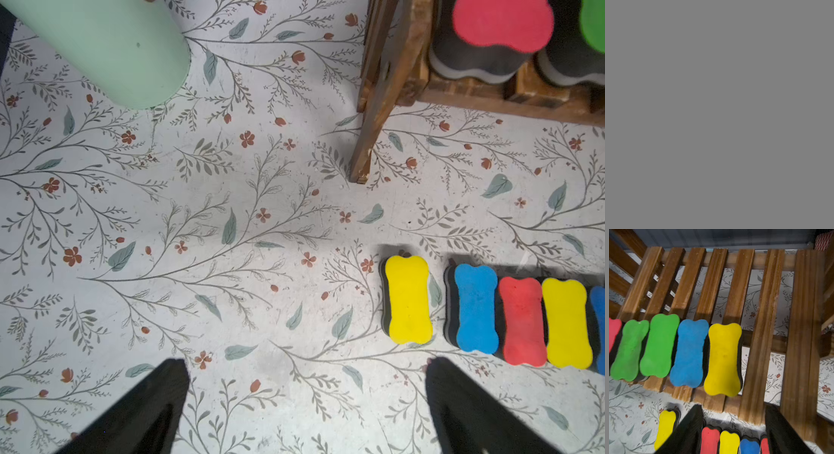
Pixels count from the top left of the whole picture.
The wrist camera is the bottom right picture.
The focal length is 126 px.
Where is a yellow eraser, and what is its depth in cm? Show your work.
Position in the image: (724, 359)
Opposite edges: (709, 360), (740, 360)
Apparent size = 740 - 709 = 31 px
Actual size ≈ 3.3 cm
Depth = focal length × actual size / apparent size = 126 × 3.3 / 31 = 13.4 cm
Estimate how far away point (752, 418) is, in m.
0.13
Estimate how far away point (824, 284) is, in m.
0.15
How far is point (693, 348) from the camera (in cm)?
14.2
